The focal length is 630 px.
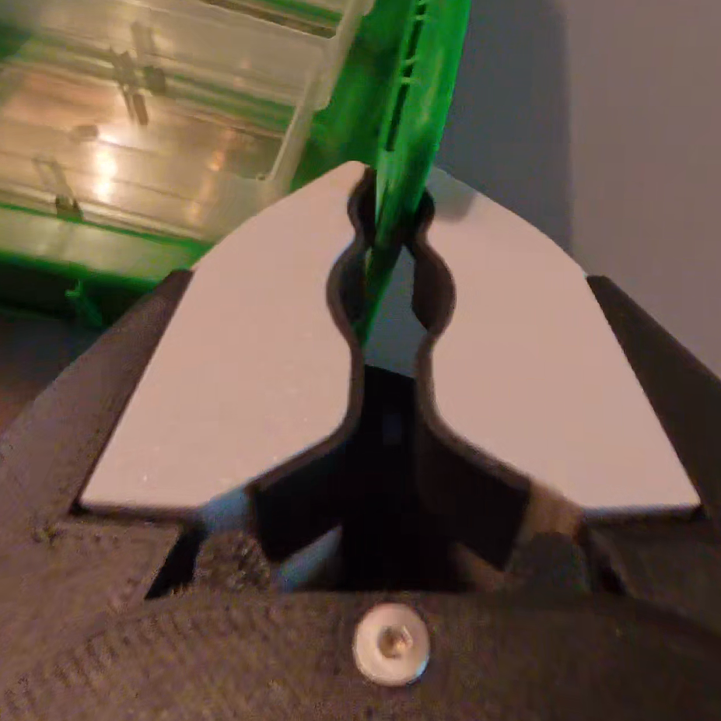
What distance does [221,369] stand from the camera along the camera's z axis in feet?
0.27

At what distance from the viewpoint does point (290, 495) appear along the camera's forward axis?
77mm

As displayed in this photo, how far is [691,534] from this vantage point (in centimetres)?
6.6

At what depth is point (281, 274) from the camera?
3.74 inches

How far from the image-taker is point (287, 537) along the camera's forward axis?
8.1cm

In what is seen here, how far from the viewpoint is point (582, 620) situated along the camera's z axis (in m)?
0.06

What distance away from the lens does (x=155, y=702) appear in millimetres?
55

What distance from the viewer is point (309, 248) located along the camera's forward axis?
10.0 cm

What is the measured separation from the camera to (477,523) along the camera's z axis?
0.08 meters
